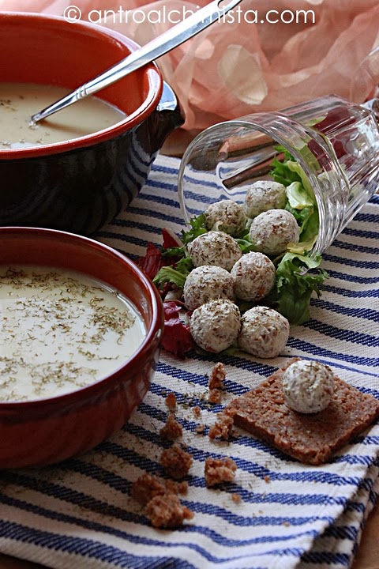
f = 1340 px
Distance (pixel (240,342), the red radicchio leaf @ (175,331)) (cm) = 3.4
the bread crumb @ (155,488) depth (cm) = 59.8
true distance the breadcrumb coated ball @ (215,325) to the bread crumb @ (155,488) (cm) = 10.8
point-to-point distance the green lettuce leaf @ (296,285)–pixel (39,447) (cm) = 19.1
lens-to-breadcrumb coated ball @ (215,325) distance (cm) = 67.5
